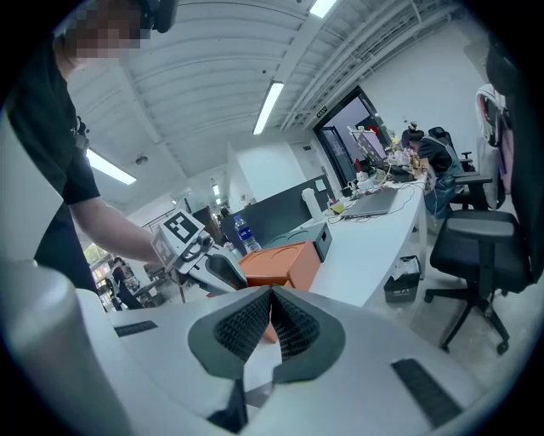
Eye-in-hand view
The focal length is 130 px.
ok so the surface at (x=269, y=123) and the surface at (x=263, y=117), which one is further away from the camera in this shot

the surface at (x=269, y=123)

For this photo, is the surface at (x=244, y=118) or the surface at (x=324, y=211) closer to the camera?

the surface at (x=324, y=211)

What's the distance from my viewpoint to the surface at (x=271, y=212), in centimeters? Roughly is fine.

approximately 71 centimeters

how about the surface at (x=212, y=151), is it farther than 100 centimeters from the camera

yes

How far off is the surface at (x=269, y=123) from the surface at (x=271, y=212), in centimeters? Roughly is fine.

approximately 296 centimeters

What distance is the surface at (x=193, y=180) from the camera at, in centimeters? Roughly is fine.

approximately 327 centimeters

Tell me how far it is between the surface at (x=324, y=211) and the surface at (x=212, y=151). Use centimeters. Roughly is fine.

approximately 301 centimeters

